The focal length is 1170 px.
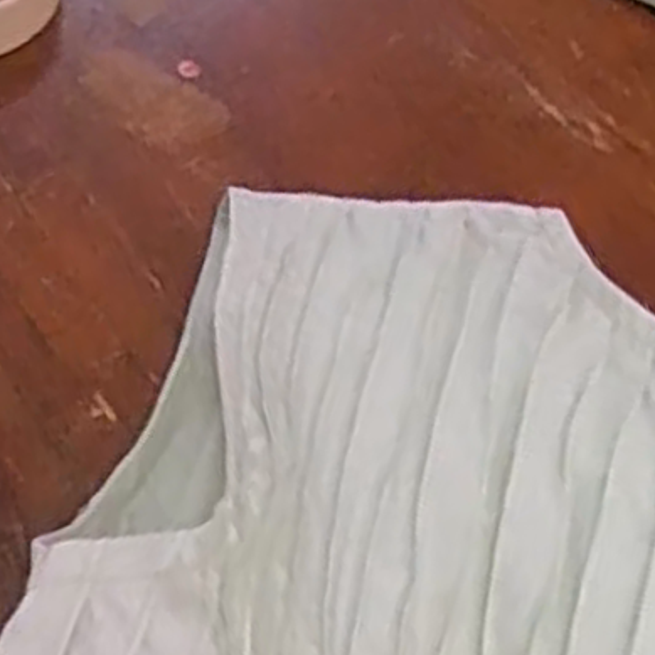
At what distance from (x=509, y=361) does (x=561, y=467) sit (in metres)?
0.039

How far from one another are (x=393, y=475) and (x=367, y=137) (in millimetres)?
148

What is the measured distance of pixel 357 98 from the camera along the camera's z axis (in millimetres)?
465

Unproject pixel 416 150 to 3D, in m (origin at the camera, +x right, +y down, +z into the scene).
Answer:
(0.035, -0.070, 0.458)

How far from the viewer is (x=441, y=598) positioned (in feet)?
1.139

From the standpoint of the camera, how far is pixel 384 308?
39.8 cm

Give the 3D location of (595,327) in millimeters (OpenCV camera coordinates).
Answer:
(85, -1, 384)

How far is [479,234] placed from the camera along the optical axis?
0.409 m

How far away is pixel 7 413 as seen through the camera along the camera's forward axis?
1.233 feet

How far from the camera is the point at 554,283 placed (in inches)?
15.52

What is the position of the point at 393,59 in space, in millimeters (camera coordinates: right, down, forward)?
(27, -111, 476)

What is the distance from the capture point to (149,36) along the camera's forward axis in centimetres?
46.6

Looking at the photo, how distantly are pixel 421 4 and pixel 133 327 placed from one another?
20.4 centimetres

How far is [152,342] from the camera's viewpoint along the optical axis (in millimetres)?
395

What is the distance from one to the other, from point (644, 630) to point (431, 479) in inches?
2.83

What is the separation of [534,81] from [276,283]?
0.161 m

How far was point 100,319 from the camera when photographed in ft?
1.300
